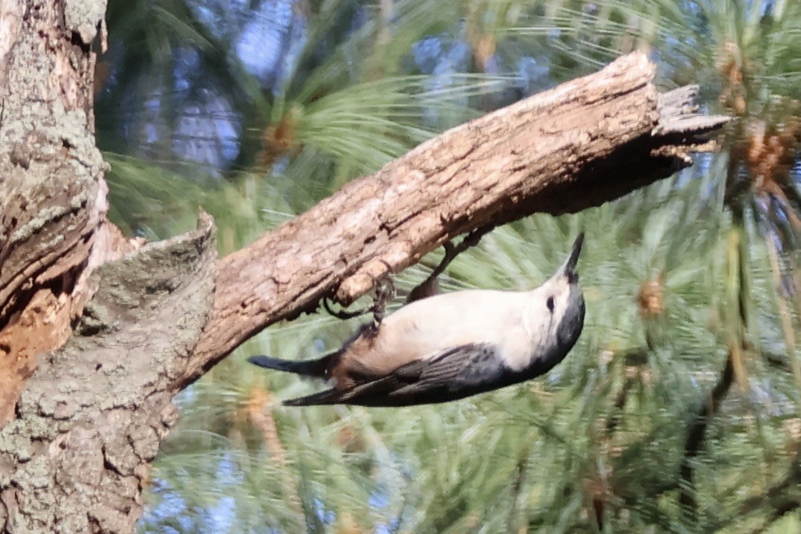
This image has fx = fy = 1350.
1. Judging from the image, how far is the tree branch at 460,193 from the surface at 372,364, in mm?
roughly 134 mm
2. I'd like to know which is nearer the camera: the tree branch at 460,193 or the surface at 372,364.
Closer: the tree branch at 460,193
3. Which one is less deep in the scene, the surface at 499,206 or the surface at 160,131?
Pretty sure it's the surface at 499,206.
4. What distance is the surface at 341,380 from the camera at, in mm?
Close to 589 mm.
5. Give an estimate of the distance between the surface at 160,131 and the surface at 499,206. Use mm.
Approximately 228 mm.
